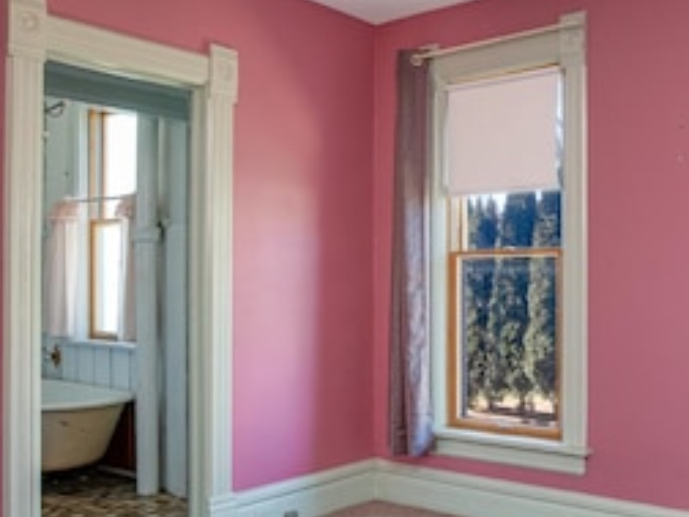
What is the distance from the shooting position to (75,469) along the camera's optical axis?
20.1 feet

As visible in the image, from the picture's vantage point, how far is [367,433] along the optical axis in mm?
5050

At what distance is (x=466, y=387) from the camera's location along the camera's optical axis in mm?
4790

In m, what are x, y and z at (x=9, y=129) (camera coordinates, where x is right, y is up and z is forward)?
(-1.26, 0.50, 3.79)

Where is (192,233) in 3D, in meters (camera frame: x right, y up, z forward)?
(-0.69, 0.11, 4.47)

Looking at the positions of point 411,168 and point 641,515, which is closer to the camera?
point 641,515

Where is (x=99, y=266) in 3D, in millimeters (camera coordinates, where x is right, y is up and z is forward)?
(-1680, -73, 6765)

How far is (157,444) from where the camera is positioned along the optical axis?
5.73 meters

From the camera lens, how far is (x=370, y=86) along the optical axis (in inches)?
202

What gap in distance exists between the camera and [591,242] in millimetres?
4037

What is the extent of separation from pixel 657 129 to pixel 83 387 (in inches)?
176

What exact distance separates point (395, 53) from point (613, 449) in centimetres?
257

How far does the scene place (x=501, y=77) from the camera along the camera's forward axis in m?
4.53

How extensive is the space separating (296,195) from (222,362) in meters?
0.97

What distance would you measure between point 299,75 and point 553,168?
57.7 inches

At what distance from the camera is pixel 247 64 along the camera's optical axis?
15.0ft

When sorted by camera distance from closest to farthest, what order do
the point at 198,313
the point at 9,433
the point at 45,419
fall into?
the point at 9,433 → the point at 198,313 → the point at 45,419

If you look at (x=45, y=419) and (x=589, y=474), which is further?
(x=45, y=419)

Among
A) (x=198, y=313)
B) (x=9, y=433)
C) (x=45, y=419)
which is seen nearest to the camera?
(x=9, y=433)

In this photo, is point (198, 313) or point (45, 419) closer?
point (198, 313)

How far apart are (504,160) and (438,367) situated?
123 cm

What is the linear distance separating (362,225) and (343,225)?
14cm

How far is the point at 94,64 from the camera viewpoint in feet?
13.3
